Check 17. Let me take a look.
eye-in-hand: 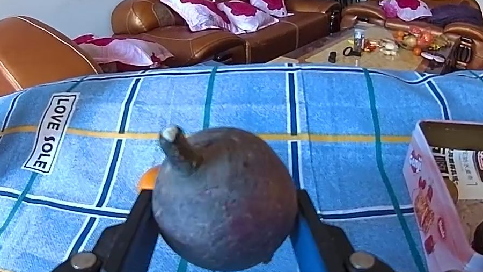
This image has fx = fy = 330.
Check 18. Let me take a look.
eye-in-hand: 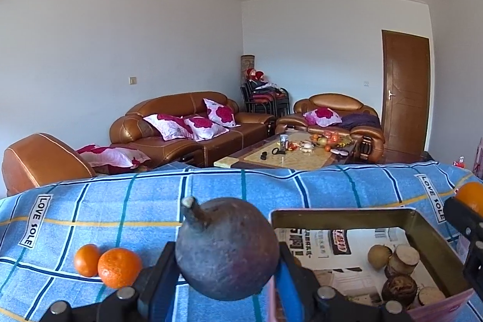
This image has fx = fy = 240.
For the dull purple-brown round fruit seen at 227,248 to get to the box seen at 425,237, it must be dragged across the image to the right.
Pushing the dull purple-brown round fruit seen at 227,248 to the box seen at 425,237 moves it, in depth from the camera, farther
